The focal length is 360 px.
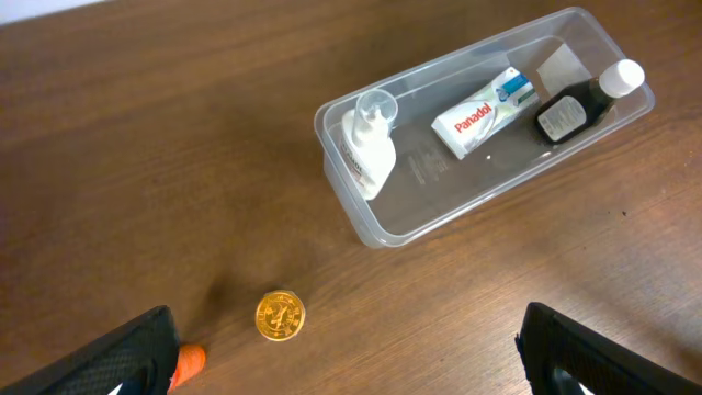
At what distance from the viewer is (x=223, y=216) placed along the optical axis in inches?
14.14

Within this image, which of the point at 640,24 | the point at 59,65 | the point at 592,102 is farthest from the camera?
the point at 640,24

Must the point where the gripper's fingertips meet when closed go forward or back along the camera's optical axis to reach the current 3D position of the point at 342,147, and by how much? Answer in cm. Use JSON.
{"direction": "forward", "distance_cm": 20.4}

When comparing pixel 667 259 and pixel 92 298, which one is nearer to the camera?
pixel 92 298

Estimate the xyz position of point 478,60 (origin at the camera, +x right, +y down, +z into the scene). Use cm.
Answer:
(12.9, -13.9, 36.0)

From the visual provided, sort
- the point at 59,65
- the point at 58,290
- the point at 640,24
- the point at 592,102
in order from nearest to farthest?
the point at 58,290, the point at 592,102, the point at 59,65, the point at 640,24

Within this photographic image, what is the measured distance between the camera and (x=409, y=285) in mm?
362

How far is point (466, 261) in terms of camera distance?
0.38 metres

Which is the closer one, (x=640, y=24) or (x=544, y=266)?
(x=544, y=266)

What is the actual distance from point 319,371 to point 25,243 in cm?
30.0

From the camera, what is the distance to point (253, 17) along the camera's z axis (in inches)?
17.10

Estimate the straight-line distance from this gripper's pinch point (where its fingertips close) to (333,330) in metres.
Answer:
0.26

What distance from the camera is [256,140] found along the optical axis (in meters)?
0.39

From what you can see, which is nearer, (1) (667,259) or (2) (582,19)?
(2) (582,19)

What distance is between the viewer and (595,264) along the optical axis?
0.39 metres

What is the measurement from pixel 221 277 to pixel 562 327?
0.32 meters

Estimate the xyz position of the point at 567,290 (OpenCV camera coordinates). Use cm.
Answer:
(23.2, 9.9, 38.0)

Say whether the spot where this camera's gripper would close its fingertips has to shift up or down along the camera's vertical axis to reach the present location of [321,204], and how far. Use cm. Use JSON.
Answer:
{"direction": "up", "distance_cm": 2.7}

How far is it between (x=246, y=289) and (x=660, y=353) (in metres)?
0.44

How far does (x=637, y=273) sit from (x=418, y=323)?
0.858 feet

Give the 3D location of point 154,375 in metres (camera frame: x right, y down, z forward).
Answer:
(-0.047, 0.043, 0.085)

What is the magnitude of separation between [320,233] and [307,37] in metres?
0.24

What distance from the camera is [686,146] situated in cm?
45.5

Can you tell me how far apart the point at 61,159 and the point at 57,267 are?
0.11 m

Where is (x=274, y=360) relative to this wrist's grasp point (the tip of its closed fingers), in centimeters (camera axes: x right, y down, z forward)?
(-7.0, 11.6, 23.1)

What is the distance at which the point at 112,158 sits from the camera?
0.36 m

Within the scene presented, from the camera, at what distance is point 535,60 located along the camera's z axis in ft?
1.40
